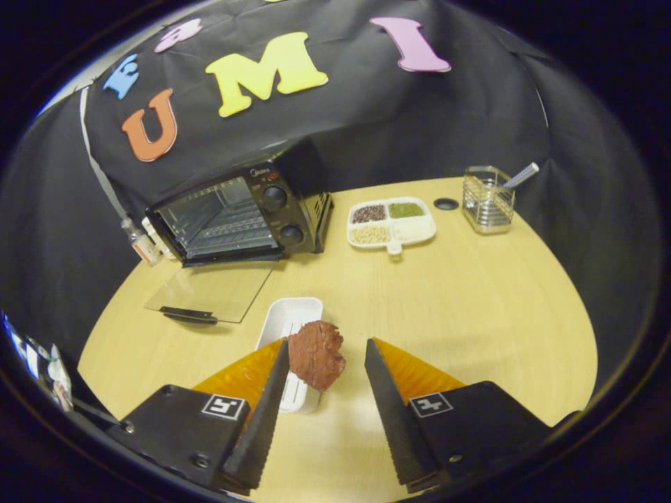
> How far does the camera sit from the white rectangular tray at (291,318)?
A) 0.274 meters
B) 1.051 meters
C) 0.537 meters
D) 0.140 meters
A
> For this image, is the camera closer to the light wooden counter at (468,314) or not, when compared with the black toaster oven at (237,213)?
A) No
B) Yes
B
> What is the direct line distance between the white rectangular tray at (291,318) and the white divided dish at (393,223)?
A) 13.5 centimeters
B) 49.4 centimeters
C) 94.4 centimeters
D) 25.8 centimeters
D
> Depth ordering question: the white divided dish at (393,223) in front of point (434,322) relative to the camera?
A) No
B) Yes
A
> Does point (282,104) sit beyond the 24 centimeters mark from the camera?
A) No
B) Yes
B
